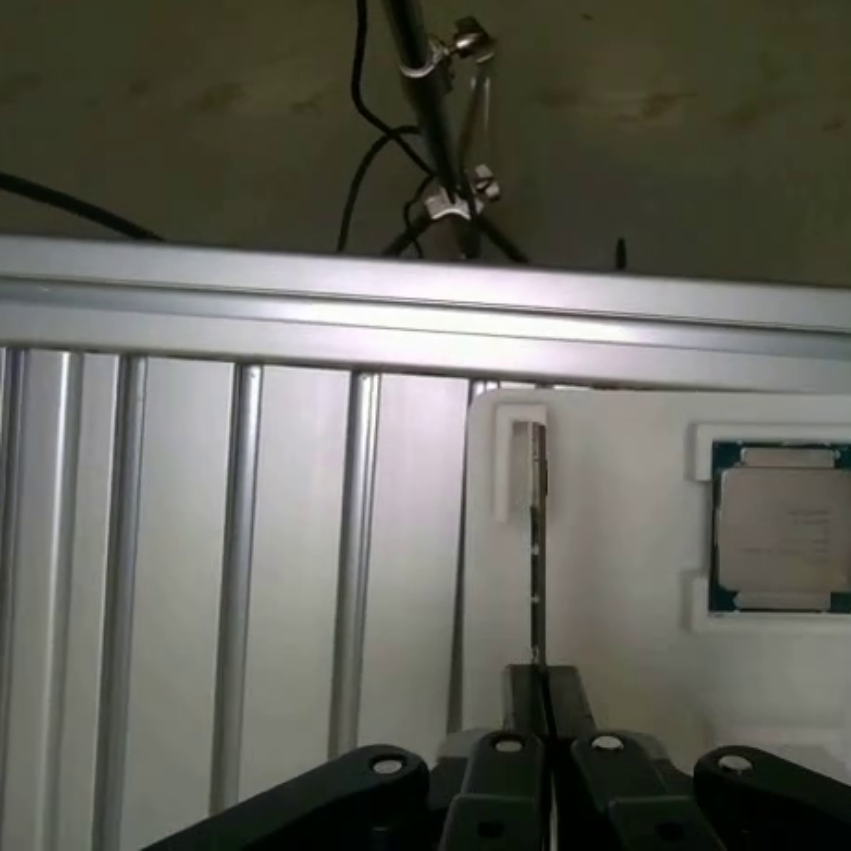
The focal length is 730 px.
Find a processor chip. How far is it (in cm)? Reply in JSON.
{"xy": [783, 498], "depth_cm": 22.1}
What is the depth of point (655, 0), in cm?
109.4
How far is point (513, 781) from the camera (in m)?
0.10
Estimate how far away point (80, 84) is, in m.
1.09
